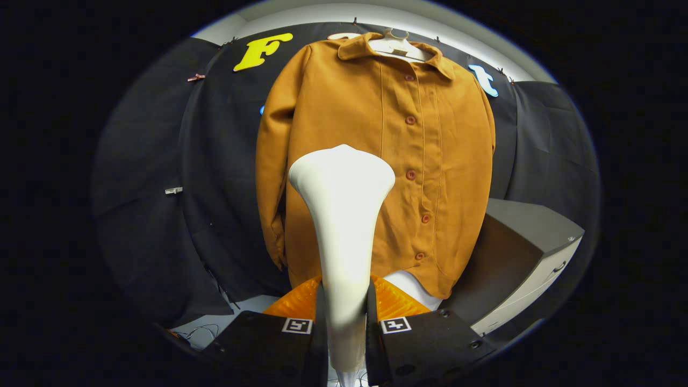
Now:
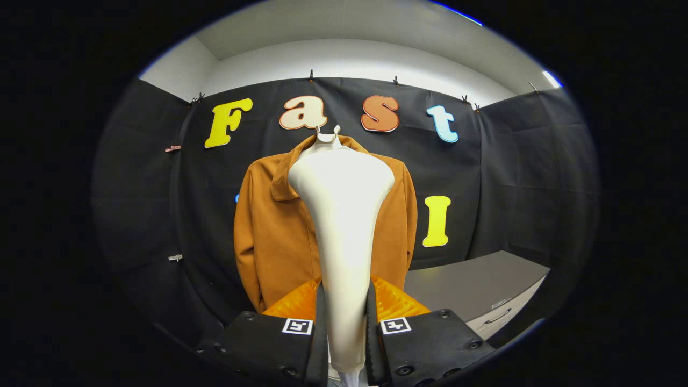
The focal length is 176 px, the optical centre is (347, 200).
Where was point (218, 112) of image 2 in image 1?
[253, 45]
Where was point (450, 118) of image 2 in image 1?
[490, 78]
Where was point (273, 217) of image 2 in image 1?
[336, 76]
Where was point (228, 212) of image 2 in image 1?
[251, 126]
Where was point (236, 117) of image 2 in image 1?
[274, 45]
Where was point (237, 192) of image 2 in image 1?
[265, 106]
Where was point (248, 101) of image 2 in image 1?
[288, 34]
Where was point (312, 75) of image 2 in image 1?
[355, 21]
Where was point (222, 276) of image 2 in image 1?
[227, 212]
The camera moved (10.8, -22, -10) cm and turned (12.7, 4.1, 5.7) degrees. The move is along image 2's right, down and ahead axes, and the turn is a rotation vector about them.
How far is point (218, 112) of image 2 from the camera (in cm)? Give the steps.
In image 1: (253, 45)
Lens distortion: too large to triangulate
Depth by eye ≈ 68.7 cm
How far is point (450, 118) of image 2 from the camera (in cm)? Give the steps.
In image 1: (490, 78)
Lens distortion: too large to triangulate
Depth by eye ≈ 84.4 cm
